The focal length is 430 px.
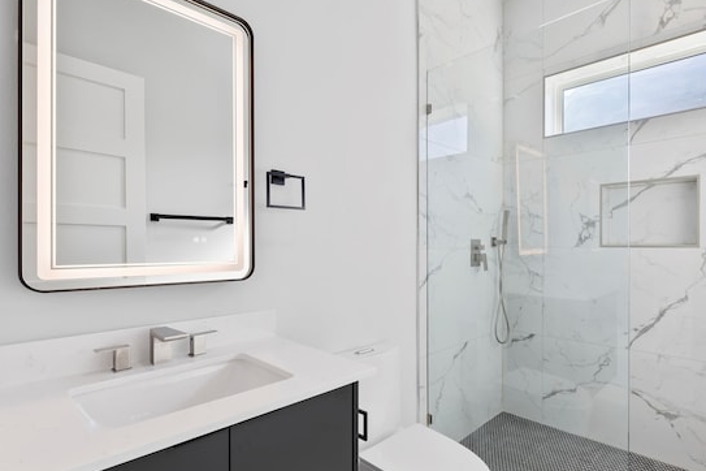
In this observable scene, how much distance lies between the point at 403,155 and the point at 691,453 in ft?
6.77

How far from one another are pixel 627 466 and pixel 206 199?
7.27 ft

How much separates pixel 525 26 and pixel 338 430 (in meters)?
2.71

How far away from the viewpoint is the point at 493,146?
7.28ft

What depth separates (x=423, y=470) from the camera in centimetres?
141

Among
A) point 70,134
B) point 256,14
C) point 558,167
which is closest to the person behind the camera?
point 70,134

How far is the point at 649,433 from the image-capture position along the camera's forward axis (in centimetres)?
216

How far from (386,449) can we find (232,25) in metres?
1.55

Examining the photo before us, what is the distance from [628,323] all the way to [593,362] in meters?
0.30

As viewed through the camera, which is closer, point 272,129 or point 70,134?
point 70,134

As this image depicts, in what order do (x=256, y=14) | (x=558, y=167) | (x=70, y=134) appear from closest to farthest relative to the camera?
(x=70, y=134) → (x=256, y=14) → (x=558, y=167)

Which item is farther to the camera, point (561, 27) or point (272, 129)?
point (561, 27)

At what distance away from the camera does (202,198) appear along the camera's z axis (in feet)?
4.42

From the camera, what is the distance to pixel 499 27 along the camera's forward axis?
2.77 m

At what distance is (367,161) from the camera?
1847mm

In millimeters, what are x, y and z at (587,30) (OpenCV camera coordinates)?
(1250, -1092, 2225)

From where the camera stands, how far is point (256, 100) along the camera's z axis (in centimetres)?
146

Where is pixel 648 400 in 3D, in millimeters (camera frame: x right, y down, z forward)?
(1568, 874, 2172)

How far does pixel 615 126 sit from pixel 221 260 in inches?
69.6

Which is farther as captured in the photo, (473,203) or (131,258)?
(473,203)

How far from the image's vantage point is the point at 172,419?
0.82m

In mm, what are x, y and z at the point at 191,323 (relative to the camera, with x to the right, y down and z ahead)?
(-484, 265, 1304)

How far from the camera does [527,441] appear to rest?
2093 millimetres
